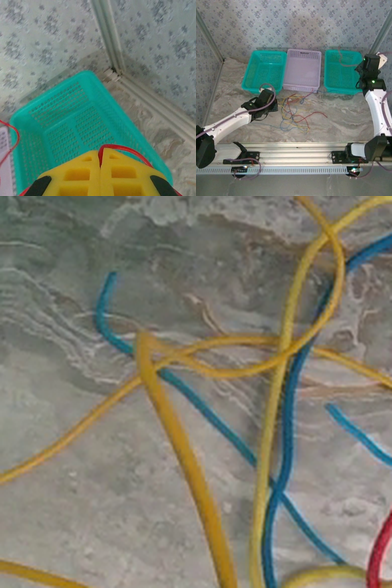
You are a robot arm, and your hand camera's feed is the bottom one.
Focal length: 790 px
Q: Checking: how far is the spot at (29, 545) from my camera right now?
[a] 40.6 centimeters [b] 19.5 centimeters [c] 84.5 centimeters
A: b
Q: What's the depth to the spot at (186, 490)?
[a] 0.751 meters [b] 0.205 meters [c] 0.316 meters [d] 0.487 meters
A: b
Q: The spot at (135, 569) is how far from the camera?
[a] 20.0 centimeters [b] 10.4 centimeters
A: a
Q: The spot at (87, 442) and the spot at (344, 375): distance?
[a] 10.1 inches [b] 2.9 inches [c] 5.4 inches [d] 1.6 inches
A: b
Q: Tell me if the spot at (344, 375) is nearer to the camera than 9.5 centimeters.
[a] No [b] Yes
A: a
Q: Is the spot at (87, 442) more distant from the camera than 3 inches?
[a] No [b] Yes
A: b
